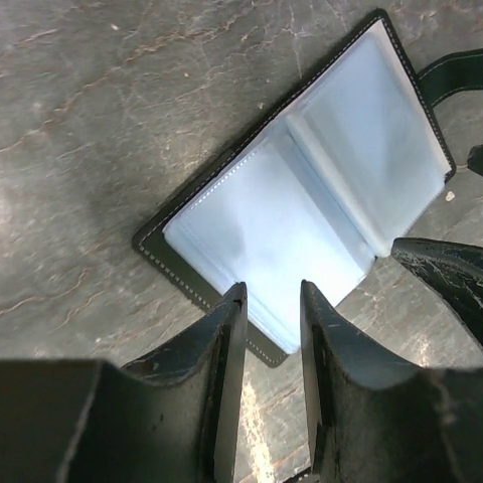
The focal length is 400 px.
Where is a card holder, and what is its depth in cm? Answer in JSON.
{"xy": [310, 198], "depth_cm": 18.8}
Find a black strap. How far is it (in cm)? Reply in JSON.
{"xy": [480, 69], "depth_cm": 18.4}
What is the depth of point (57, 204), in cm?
14.7
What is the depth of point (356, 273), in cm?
21.3
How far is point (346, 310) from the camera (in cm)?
22.7
